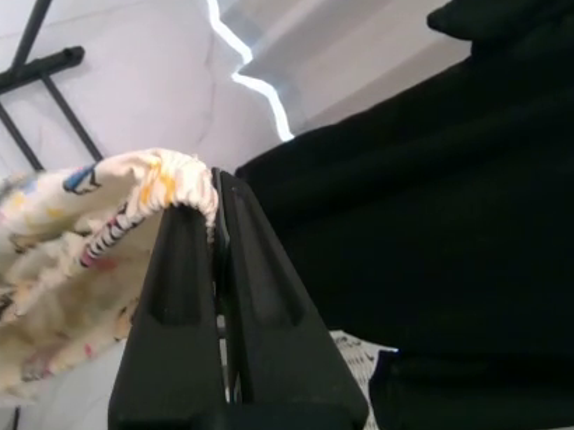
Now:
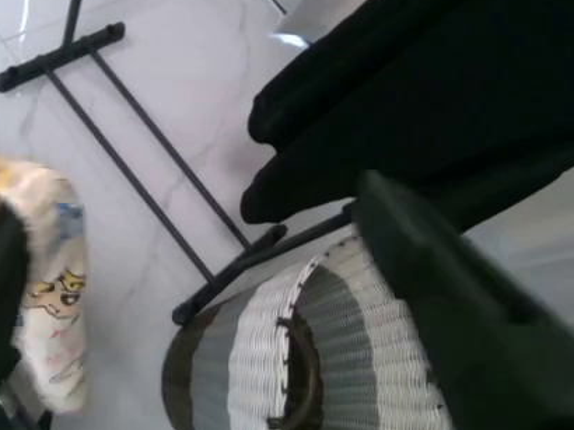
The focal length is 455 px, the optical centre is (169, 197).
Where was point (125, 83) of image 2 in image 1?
[79, 115]
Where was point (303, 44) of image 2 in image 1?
[269, 87]
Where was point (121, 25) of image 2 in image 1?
[79, 50]
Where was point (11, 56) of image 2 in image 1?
out of view
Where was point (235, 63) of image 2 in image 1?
[199, 101]
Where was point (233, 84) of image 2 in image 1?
[195, 124]
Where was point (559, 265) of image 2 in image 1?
hidden
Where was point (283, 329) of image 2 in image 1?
out of view
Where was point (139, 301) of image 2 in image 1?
[79, 373]
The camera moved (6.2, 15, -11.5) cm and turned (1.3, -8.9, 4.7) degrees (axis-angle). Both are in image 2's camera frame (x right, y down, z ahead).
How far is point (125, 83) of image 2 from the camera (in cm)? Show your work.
Match in image 1: (79, 115)
Lens distortion: small
Without the rotation = (79, 115) rotated by (-1.3, 8.9, -4.7) degrees = (145, 132)
Shift in y = 132 - 83 = 49 px
Pixels from centre = 132 - 197 = -65 px
Depth = (focal length * move down - pixels from centre * move ahead) / shift = (455 * 15 - (-65) * (-11.5)) / 49 = (6825 - 747.5) / 49 = 6077.5 / 49 = 124.0 cm
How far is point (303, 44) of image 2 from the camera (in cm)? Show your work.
Match in image 1: (269, 87)
Lens distortion: small
Without the rotation = (269, 87) rotated by (-1.3, 8.9, -4.7) degrees = (336, 82)
Shift in y = 82 - 44 = 38 px
Pixels from centre = 82 - 197 = -115 px
Depth = (focal length * move down - pixels from centre * move ahead) / shift = (455 * 15 - (-115) * (-11.5)) / 38 = (6825 - 1322.5) / 38 = 5502.5 / 38 = 144.8 cm
